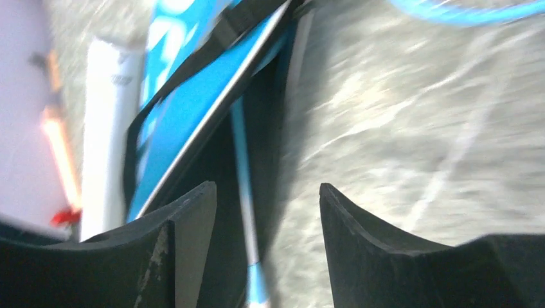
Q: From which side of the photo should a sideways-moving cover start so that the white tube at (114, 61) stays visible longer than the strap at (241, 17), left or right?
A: right
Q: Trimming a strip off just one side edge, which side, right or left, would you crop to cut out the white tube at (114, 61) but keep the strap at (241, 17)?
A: left
